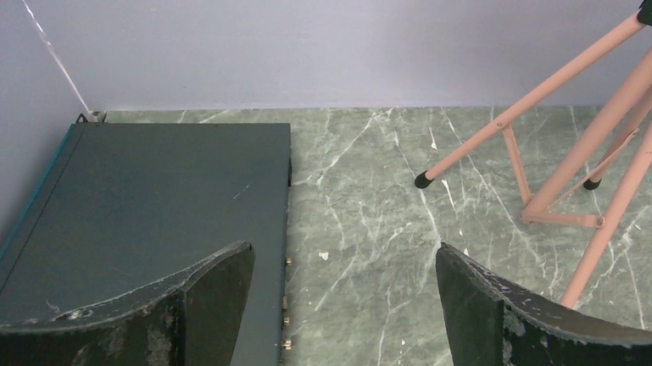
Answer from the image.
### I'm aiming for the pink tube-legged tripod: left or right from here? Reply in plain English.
It's right for the pink tube-legged tripod.

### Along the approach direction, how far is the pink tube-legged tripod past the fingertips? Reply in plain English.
About 7.5 in.

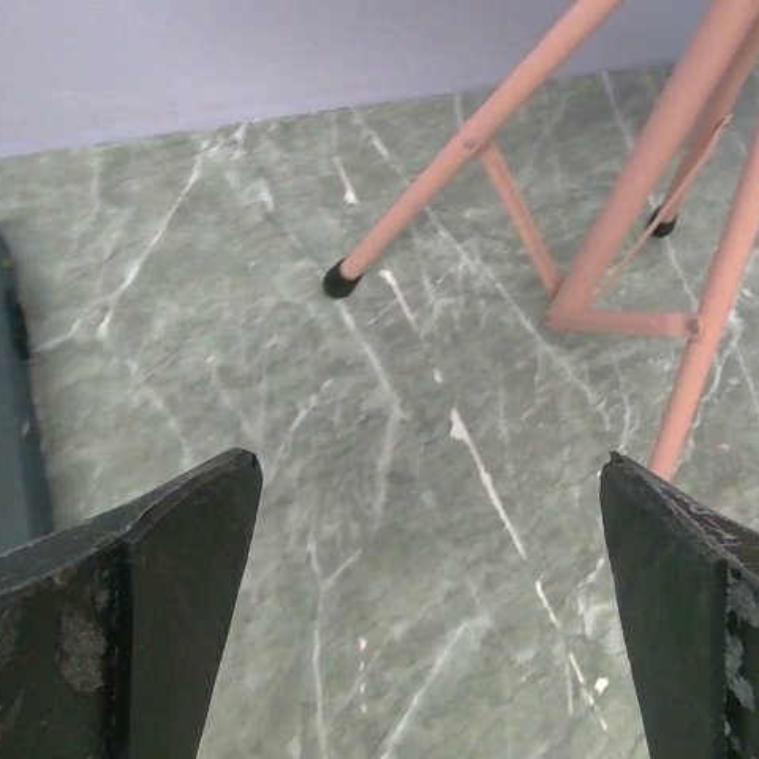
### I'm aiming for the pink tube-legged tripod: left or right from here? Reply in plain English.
It's right for the pink tube-legged tripod.

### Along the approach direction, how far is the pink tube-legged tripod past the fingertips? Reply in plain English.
About 7.7 in.

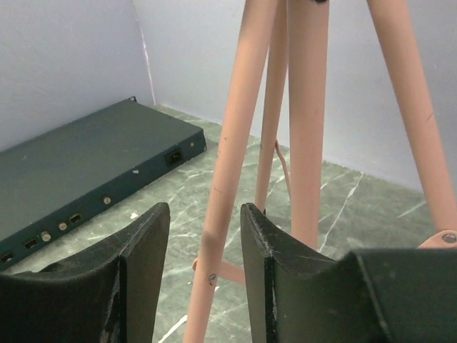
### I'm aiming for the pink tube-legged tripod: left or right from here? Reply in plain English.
It's right for the pink tube-legged tripod.

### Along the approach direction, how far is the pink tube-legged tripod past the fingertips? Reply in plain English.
About 2.2 in.

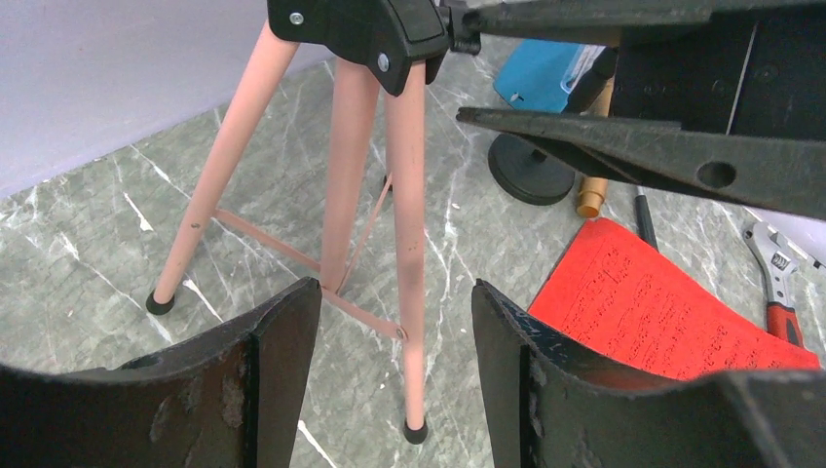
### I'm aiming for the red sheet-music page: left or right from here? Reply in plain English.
It's right for the red sheet-music page.

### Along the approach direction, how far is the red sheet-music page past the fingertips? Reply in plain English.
About 6.2 in.

